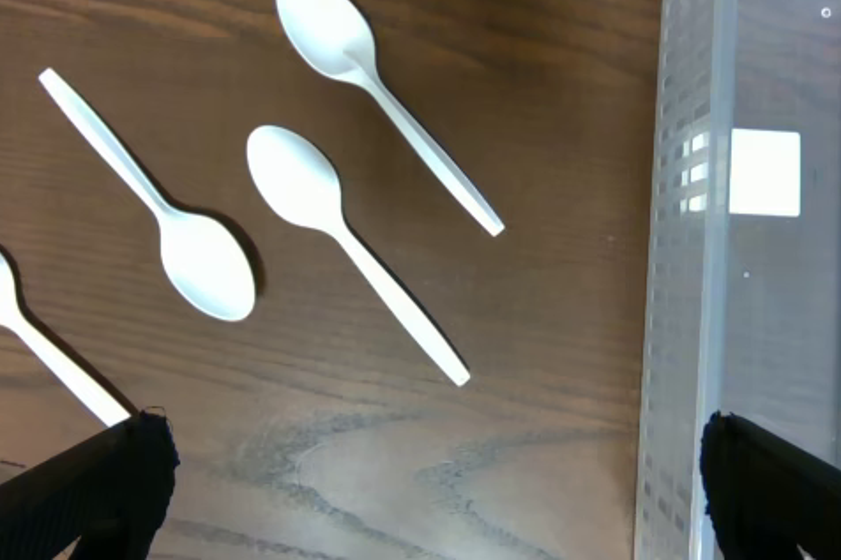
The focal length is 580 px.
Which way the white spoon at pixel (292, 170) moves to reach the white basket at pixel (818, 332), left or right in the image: right.
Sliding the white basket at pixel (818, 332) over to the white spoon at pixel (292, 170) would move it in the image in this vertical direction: up.
